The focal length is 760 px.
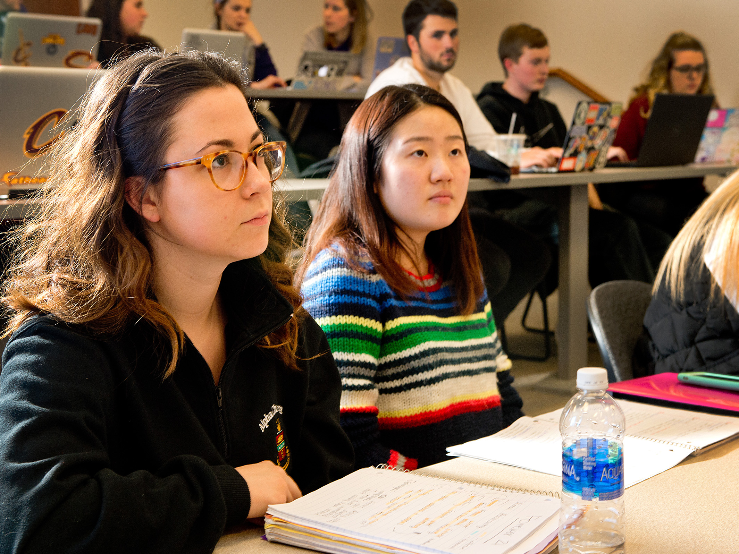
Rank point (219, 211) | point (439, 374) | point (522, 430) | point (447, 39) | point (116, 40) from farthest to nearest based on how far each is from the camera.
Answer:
1. point (116, 40)
2. point (447, 39)
3. point (439, 374)
4. point (522, 430)
5. point (219, 211)

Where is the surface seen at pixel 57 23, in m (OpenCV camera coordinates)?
(-1.23, -1.00, 3.01)

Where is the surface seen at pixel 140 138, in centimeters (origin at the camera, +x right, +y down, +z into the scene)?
(-27, -17, 91)

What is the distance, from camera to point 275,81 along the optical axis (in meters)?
4.03

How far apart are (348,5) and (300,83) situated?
4.30 ft

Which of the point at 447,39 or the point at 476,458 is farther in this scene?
the point at 447,39

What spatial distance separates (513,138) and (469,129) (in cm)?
56

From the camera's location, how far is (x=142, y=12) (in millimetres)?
4017

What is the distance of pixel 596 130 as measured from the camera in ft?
9.72

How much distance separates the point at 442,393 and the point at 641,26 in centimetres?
479

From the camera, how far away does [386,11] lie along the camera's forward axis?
21.9ft

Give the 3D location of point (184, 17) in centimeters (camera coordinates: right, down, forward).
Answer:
(-144, -203, 597)

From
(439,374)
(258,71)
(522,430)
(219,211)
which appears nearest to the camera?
(219,211)

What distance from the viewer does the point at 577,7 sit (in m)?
5.62

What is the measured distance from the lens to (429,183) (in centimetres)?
141

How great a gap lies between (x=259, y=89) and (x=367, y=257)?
2332 millimetres

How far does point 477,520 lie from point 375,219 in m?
0.75

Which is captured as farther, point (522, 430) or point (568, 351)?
point (568, 351)

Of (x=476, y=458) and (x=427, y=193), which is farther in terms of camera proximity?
(x=427, y=193)

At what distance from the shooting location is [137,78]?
0.94m

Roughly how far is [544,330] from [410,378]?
247 cm

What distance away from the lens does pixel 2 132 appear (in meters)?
1.83

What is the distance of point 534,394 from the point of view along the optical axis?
9.50 feet
